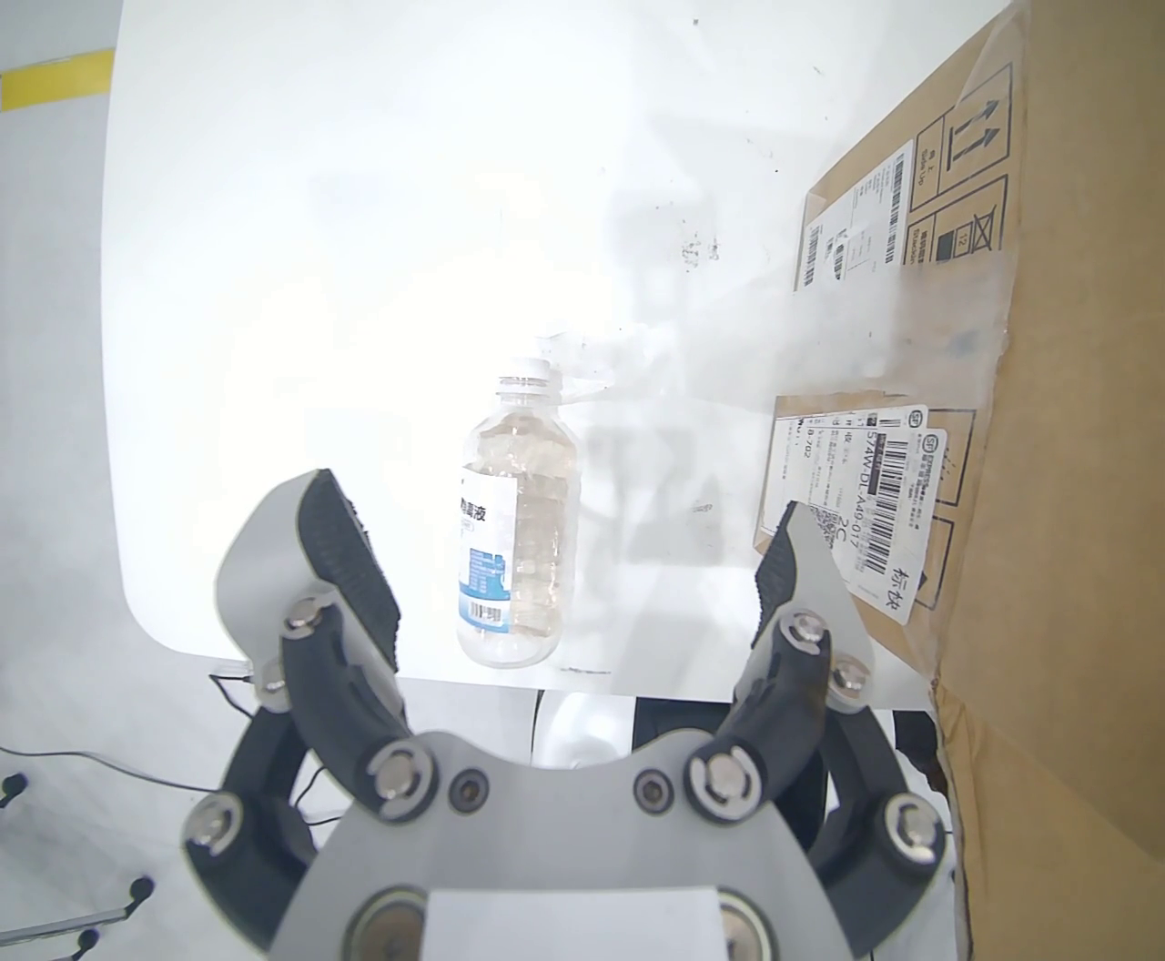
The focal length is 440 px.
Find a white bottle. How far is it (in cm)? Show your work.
Position in the image: (520, 475)
Opposite edges: (514, 666), (522, 357)
Apparent span = sqrt((522 - 514)**2 + (666 - 357)**2) = 309 px
Physical span ~ 18.2 cm
Depth = focal length * physical span / apparent span = 440 * 18.2 / 309 = 25.9 cm
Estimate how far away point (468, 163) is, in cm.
26.7
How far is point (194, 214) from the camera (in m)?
0.272
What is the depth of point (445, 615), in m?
0.317
